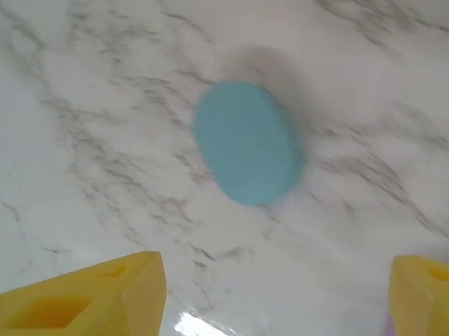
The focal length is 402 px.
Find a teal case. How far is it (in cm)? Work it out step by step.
Location: (247, 142)
Opposite edges: (216, 85), (279, 198)
Apparent size = sqrt((279 - 216)^2 + (198 - 85)^2) = 129 px
True size ≈ 5.9 cm
Distance = focal length * true size / apparent size = 402 * 5.9 / 129 = 18.4 cm
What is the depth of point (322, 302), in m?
0.189
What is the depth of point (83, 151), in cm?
24.2
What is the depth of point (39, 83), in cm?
25.7
